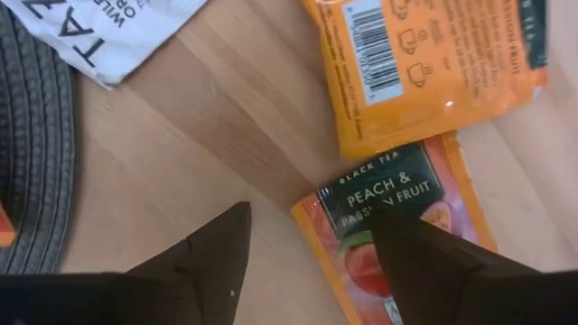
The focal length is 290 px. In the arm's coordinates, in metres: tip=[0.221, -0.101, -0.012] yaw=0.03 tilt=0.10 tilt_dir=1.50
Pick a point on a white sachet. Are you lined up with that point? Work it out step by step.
White sachet: at (109, 26)
Spot straight below the gripper: (314, 213)
Gap right in the picture: about -0.063 m
Gap up in the picture: about 0.063 m
Picture right, in the arm's axes = (cos(yaw), sin(yaw)) = (cos(0.03), sin(0.03)) = (1.000, 0.030)
Picture up, in the arm's axes = (-sin(yaw), cos(yaw)) = (-0.030, 1.000)
Move = gap right * picture right + gap up * picture up = -0.063 * (1.000, 0.030) + 0.063 * (-0.030, 1.000) = (-0.065, 0.061) m
Target = tip + move = (0.221, -0.101) + (-0.065, 0.061) = (0.156, -0.040) m
Distance to move = sqrt((-0.065)^2 + 0.061^2) = 0.089 m
Lined up (within 0.02 m)? 0.089 >= 0.02, so no
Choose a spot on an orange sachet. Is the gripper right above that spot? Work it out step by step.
Orange sachet: at (424, 67)
Spot straight below the gripper: (314, 213)
Gap right in the picture: about 0.035 m
Gap up in the picture: about 0.052 m
Picture right, in the arm's axes = (cos(yaw), sin(yaw)) = (cos(0.03), sin(0.03)) = (1.000, 0.030)
Picture up, in the arm's axes = (-sin(yaw), cos(yaw)) = (-0.030, 1.000)
Move = gap right * picture right + gap up * picture up = 0.035 * (1.000, 0.030) + 0.052 * (-0.030, 1.000) = (0.033, 0.053) m
Target = tip + move = (0.221, -0.101) + (0.033, 0.053) = (0.254, -0.048) m
Distance to move = sqrt(0.033^2 + 0.053^2) = 0.062 m
Lined up (within 0.02 m)? 0.062 >= 0.02, so no
